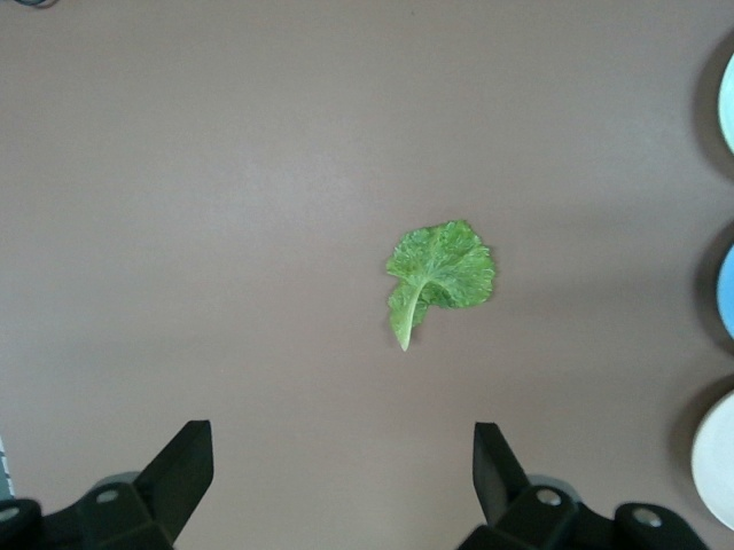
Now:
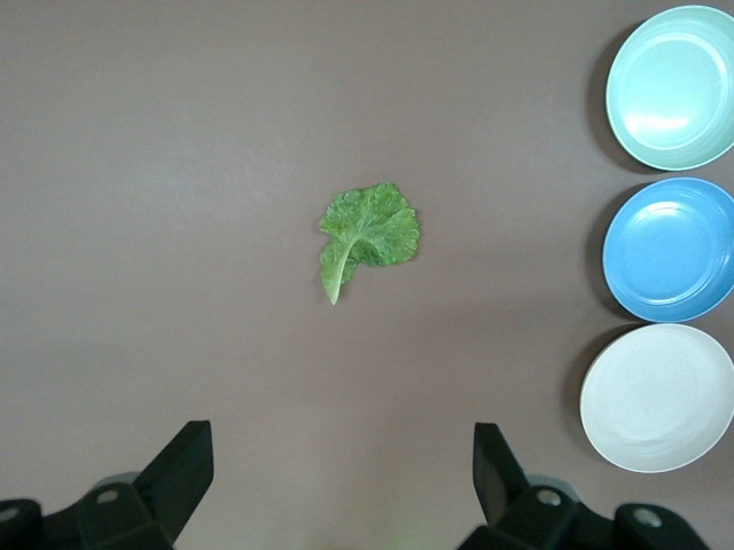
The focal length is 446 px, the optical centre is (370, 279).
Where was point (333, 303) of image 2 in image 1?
[404, 349]
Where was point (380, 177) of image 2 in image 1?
[449, 213]
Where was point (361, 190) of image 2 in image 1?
[430, 229]
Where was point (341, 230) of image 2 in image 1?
[409, 273]
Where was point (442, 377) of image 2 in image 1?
[524, 424]
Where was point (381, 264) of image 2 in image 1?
[453, 306]
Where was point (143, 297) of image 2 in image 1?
[218, 342]
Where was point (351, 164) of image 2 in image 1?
[418, 202]
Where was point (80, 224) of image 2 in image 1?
[159, 273]
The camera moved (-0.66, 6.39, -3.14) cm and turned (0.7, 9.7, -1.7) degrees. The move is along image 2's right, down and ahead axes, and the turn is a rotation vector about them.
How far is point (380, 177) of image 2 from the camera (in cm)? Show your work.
In image 1: (449, 213)
Lens distortion: small
With the camera's turn undone = (449, 213) rotated by (-0.7, -9.7, 1.7) degrees = (374, 221)
Parallax in y = 221 − 177 = 44 px
Pixels from centre = 221 − 279 = -58 px
Depth = (focal length × move down − pixels from centre × move ahead) ÷ parallax = (446 × 6.39 − (-58) × (-3.14)) ÷ 44 = (2849.94 − 182.12) ÷ 44 = 2667.82 ÷ 44 = 60.6 cm
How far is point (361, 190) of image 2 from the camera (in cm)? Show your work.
In image 1: (430, 229)
Lens distortion: small
With the camera's turn undone = (430, 229) rotated by (-0.7, -9.7, 1.7) degrees = (355, 236)
Parallax in y = 236 − 190 = 46 px
Pixels from centre = 236 − 279 = -43 px
Depth = (focal length × move down − pixels from centre × move ahead) ÷ parallax = (446 × 6.39 − (-43) × (-3.14)) ÷ 46 = (2849.94 − 135.02) ÷ 46 = 2714.92 ÷ 46 = 59.0 cm
